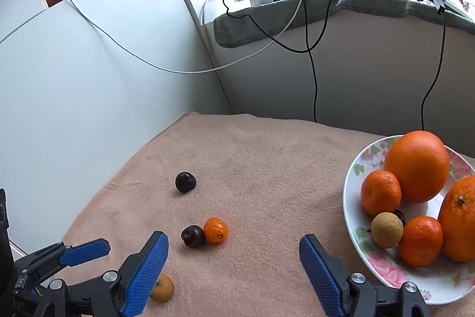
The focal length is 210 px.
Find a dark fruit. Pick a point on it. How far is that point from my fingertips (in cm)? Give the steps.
Where the fingertips would meet: at (233, 237), depth: about 12.9 cm
Dark fruit: at (192, 235), depth: about 19.8 cm
Forward = object depth - fingertip depth = 19.8 - 12.9 = 6.9 cm
Right of the fingertips: about -4.0 cm
Down from the fingertips: about 1.7 cm
Straight-line distance = sqrt(forward^2 + right^2 + down^2) = sqrt(6.9^2 + (-4.0)^2 + 1.7^2) = 8.2 cm
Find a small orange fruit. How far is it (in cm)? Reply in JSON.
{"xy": [379, 189], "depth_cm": 12.5}
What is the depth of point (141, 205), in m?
0.287
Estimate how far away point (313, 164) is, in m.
0.230
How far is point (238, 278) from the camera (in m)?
0.169
